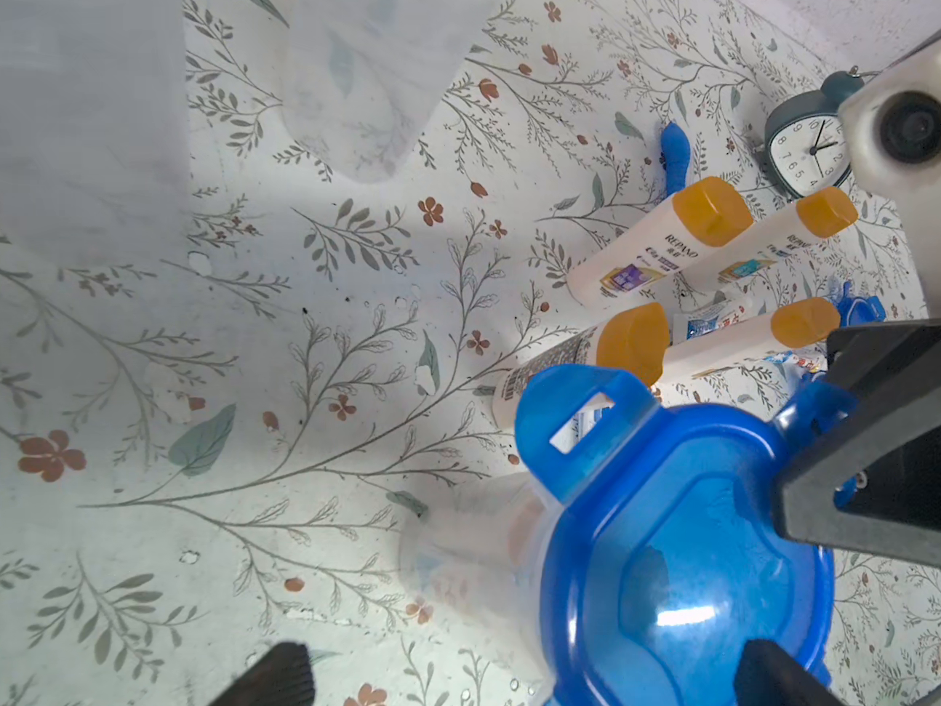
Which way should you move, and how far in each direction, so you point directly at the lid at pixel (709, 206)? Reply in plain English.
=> I'd say 89 mm right and 55 mm up.
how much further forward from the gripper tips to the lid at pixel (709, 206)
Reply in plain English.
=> 202 mm ahead.
